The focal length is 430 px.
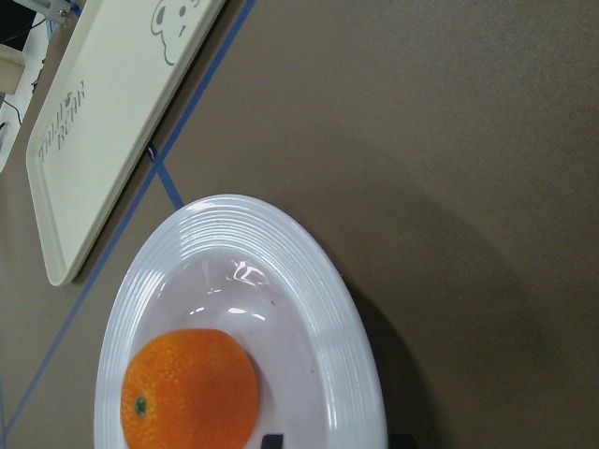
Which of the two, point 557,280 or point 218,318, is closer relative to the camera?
point 557,280

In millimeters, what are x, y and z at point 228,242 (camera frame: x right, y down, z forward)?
(-35, 10, 211)

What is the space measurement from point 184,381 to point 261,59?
202 millimetres

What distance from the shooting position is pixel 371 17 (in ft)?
0.74

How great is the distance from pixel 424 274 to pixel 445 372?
4.0cm

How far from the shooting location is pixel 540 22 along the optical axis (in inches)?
6.64

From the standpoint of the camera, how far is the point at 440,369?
0.569 ft

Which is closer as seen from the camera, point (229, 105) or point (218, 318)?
point (218, 318)

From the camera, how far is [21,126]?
657 millimetres

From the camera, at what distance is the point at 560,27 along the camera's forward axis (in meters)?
0.16

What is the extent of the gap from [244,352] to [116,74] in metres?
0.35

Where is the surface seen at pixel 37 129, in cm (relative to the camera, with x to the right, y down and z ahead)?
(-34.5, -12.3, 56.7)

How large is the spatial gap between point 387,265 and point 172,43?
28.3 centimetres

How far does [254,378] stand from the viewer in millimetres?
208

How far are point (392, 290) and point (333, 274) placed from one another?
0.04 m

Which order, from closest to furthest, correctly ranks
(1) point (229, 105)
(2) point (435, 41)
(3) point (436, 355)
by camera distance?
(3) point (436, 355) < (2) point (435, 41) < (1) point (229, 105)

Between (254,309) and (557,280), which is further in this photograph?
(254,309)

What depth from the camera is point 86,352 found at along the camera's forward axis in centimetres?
38.6

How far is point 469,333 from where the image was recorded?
0.17m

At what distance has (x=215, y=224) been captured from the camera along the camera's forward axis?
0.716ft

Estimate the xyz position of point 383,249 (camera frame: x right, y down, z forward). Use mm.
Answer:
(38, 12, 200)

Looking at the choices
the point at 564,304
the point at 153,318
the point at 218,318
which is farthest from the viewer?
the point at 153,318

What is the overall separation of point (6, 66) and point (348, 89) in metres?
1.27
